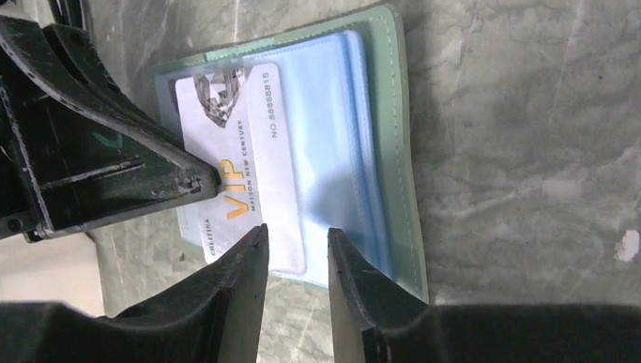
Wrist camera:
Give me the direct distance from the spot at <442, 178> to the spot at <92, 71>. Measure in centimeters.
About 17.7 centimeters, straight-line.
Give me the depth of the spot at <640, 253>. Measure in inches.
Close to 3.8 inches.
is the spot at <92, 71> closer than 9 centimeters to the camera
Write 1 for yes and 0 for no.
0
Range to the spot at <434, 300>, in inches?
It's about 5.5 inches away.
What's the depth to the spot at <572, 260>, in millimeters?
The camera is 107 millimeters from the spot at <572, 260>.
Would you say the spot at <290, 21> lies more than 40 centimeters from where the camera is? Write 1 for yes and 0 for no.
0
